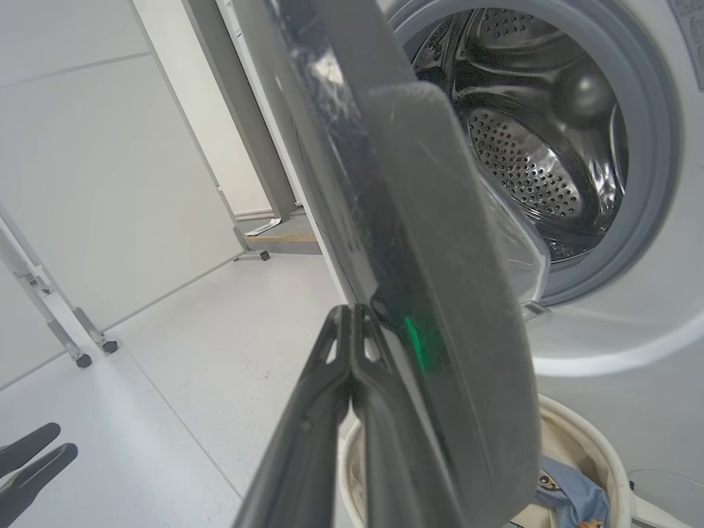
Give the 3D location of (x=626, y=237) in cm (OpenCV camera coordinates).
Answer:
(23.6, -2.3, 30.4)

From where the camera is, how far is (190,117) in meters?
2.20

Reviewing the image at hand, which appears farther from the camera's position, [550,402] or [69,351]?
[69,351]

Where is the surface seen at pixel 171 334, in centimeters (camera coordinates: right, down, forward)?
(-82.6, 32.5, 162.5)

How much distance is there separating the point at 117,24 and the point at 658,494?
2477mm

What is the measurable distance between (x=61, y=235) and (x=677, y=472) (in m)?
2.20

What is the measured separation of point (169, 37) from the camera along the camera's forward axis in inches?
78.16

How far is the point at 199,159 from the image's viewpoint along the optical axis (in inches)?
80.63

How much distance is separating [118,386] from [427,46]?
1.54 meters

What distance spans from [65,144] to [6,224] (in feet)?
1.45

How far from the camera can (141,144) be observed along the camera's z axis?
1.85m

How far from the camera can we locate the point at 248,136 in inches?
87.31

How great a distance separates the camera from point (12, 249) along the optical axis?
157.8 centimetres

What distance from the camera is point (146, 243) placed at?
193.0cm

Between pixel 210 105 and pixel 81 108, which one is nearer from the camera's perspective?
pixel 81 108

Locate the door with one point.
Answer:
(441, 257)

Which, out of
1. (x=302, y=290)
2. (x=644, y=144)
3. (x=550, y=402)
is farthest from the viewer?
(x=302, y=290)

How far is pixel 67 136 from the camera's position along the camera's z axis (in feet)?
5.38
